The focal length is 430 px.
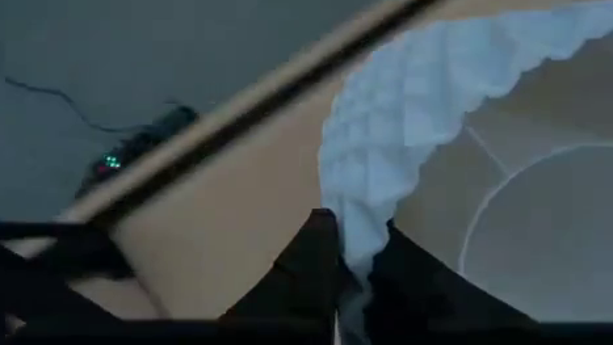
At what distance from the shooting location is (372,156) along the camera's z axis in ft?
0.287

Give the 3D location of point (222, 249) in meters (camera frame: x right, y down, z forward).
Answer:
(-0.054, 0.050, 0.275)

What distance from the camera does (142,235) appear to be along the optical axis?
27.8 centimetres

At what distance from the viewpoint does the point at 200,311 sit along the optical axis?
0.891ft

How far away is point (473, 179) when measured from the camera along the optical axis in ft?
0.429

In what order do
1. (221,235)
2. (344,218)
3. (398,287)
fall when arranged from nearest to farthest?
1. (398,287)
2. (344,218)
3. (221,235)

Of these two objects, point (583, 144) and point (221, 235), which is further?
point (221, 235)

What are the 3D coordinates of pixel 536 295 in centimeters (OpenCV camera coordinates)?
(7.6, 4.1, 14.1)

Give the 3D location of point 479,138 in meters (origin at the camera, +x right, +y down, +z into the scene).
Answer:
(0.052, -0.010, 0.127)

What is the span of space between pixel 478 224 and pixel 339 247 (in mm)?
70

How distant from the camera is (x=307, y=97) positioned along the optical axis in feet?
0.967

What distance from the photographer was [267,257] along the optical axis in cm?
27.7

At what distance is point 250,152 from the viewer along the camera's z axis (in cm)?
28.6

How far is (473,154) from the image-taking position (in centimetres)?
12.8

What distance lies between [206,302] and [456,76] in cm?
23.2

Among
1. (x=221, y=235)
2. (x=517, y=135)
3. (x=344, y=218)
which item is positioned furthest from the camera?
(x=221, y=235)

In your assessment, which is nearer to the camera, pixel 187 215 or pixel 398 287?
pixel 398 287

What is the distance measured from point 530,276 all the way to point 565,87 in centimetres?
6.2

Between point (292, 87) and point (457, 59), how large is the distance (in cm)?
22.2

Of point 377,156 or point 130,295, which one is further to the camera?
point 130,295

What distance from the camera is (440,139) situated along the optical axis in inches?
3.14

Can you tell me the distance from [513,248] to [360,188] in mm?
79

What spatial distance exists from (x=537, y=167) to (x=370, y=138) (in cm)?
7.2
